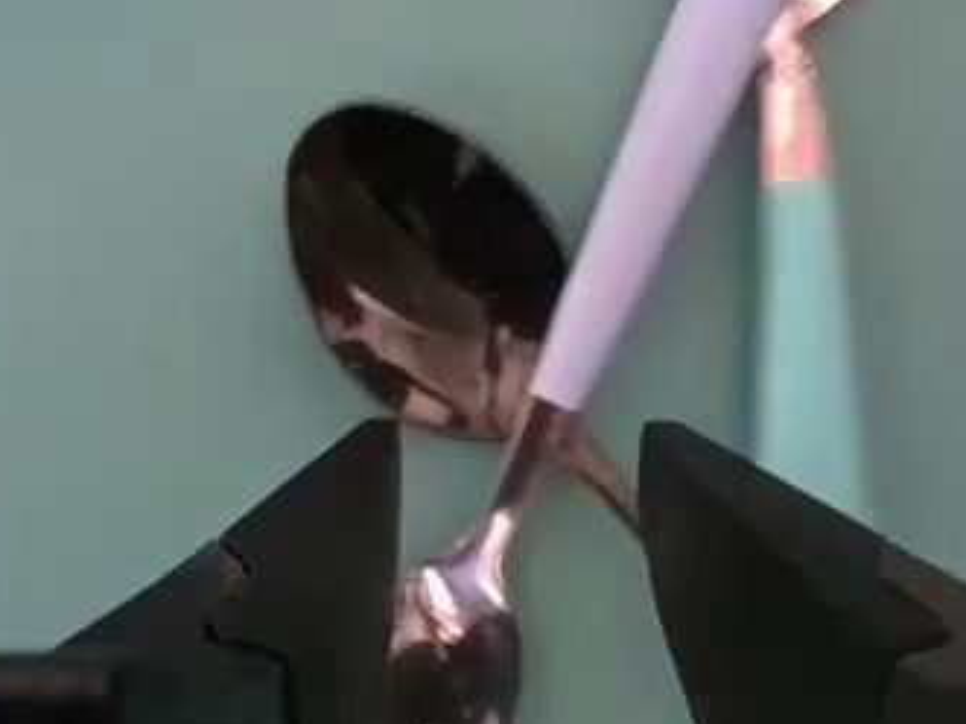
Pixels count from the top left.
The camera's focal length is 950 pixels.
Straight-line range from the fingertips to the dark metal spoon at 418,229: 4 cm.
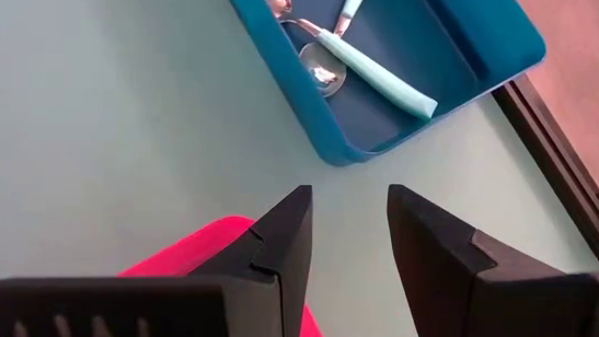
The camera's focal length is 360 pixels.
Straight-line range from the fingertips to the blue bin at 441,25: 28 cm.
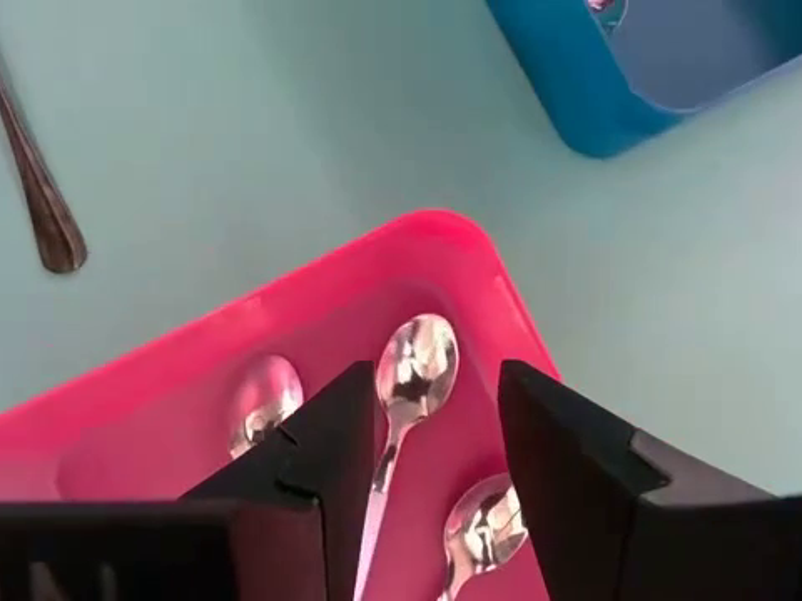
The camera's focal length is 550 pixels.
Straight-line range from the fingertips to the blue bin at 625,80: 12 cm.
